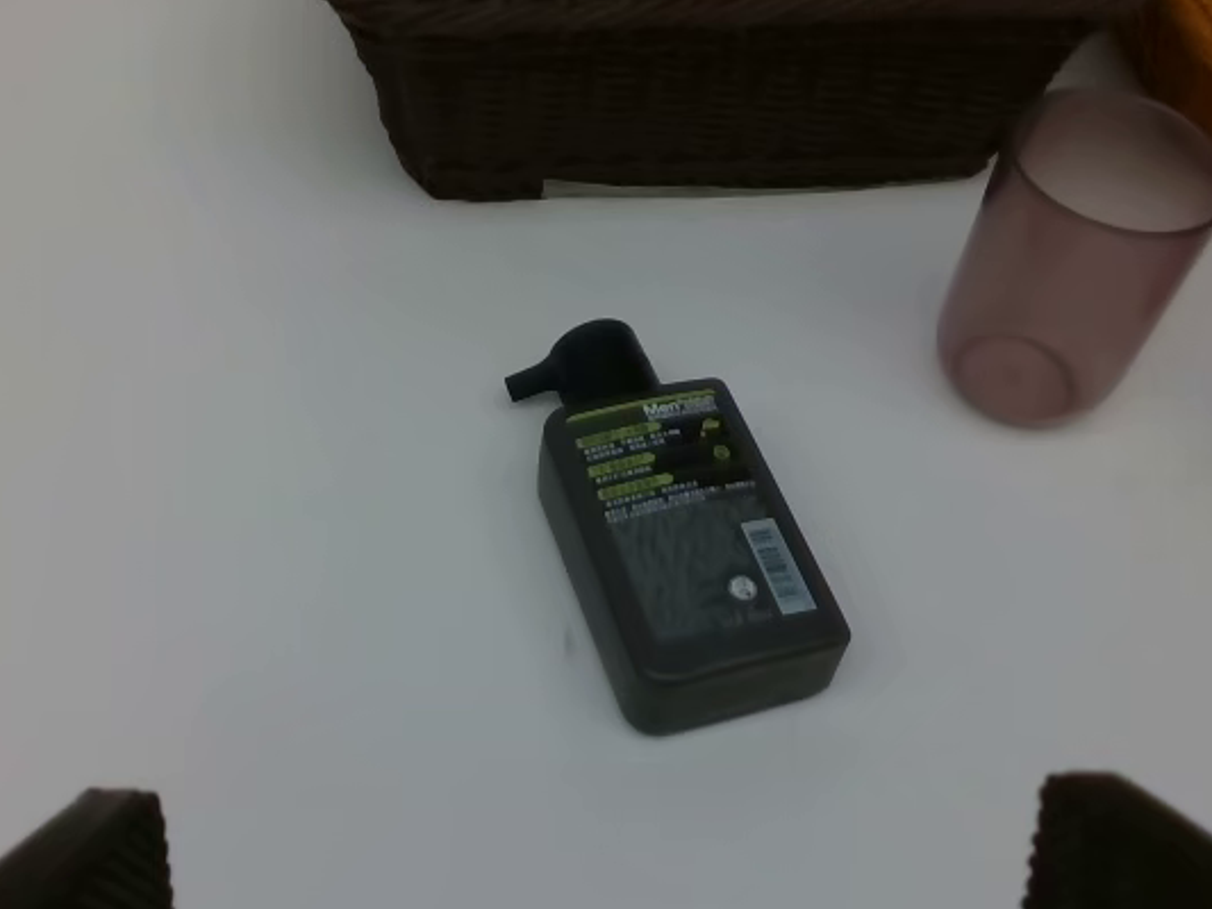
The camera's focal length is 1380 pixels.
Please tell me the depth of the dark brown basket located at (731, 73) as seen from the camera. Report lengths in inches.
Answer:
It's about 19.0 in away.
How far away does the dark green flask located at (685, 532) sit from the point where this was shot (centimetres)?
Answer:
That's 39.9 cm.
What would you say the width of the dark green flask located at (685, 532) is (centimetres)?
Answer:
6.8 cm or so.
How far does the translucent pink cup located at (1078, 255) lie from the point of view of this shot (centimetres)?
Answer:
Close to 41.1 cm.
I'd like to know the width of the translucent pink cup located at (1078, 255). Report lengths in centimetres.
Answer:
Around 6.5 cm, I'd say.
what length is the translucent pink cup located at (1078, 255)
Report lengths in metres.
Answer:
around 0.112 m
